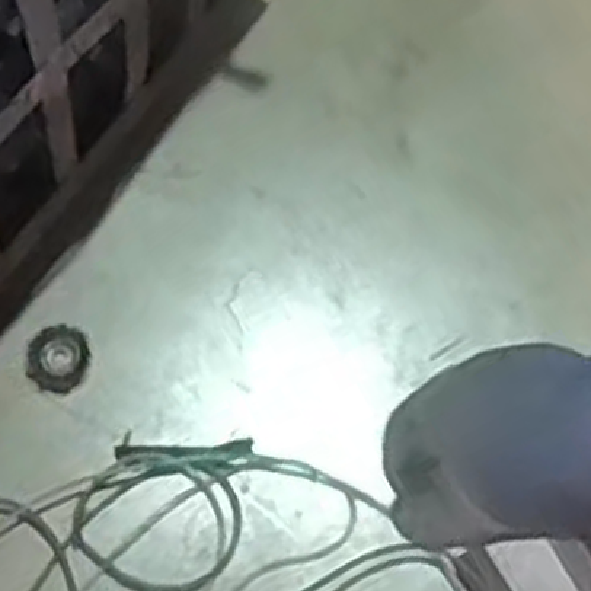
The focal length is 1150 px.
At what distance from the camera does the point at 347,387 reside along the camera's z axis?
1382mm

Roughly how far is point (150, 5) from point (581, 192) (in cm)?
63.5

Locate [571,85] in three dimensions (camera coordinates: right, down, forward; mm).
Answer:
(360, -277, 1527)

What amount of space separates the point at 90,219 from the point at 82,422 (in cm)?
24.4

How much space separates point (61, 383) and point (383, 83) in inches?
22.40

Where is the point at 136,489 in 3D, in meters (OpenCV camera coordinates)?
(-0.178, 0.213, 1.295)

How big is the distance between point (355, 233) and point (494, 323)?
7.73 inches

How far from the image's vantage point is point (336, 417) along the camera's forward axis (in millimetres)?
1363

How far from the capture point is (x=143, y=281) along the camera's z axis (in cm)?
138.1

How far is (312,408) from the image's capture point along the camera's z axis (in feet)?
4.473

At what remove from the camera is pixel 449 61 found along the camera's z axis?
1.520m

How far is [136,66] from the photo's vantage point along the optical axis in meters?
1.228

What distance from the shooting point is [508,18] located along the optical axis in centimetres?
154.8

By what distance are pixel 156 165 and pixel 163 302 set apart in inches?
7.03

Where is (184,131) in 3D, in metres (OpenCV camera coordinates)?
(-0.142, -0.209, 1.454)

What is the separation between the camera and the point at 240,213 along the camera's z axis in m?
1.426

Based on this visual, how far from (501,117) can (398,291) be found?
280mm

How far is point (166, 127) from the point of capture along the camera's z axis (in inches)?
56.83
